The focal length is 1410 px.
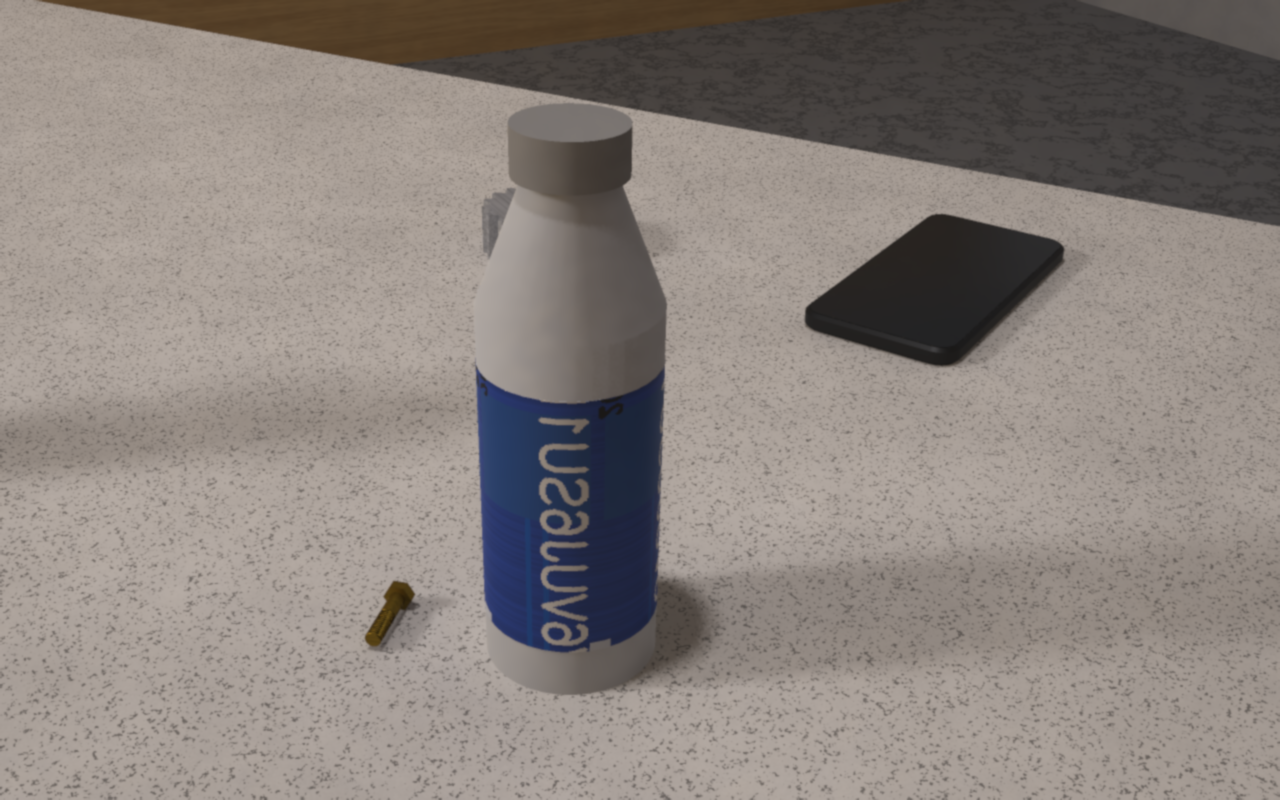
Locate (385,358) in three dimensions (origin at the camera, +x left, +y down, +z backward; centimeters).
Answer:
(10.2, -1.7, -56.7)

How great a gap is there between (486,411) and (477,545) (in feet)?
0.338

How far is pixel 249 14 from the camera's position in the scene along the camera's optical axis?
331.6cm

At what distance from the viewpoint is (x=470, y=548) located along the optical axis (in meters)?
0.452

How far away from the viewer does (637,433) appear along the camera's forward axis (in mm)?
360

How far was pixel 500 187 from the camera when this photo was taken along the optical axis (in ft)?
2.427

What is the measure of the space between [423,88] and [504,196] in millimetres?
258

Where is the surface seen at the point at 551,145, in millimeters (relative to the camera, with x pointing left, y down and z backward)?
(20, -59, -326)

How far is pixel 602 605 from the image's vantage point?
0.379m

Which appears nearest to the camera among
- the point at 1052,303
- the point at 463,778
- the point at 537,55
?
the point at 463,778

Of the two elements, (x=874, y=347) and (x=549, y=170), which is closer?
(x=549, y=170)

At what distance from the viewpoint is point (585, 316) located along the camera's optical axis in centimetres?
33.9

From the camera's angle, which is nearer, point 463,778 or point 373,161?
point 463,778

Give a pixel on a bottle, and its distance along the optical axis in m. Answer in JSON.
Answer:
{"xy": [570, 410], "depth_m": 0.348}

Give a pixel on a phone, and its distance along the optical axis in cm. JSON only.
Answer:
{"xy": [935, 288], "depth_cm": 61.9}

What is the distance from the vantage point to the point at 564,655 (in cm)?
38.5

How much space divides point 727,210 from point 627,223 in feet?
1.250

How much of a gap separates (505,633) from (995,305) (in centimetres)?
30.5

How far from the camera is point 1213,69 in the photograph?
3.675 meters
